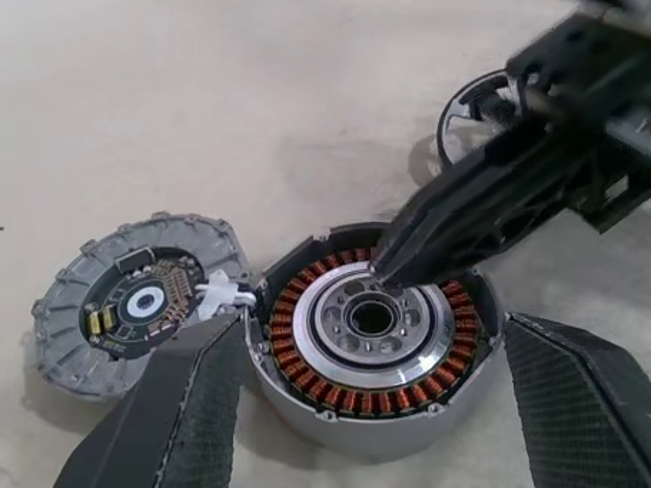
Depth to point (374, 128), please.
a. 1181 millimetres b. 335 millimetres c. 2217 millimetres d. 629 millimetres
Answer: b. 335 millimetres
What's the depth of the lid seen at (132, 308) in this frame?
a. 128 millimetres b. 685 millimetres c. 224 millimetres d. 392 millimetres
Answer: c. 224 millimetres
Assess if point (352, 461) is at a larger distance from the camera than point (9, 391).
a. No b. Yes
Answer: a. No
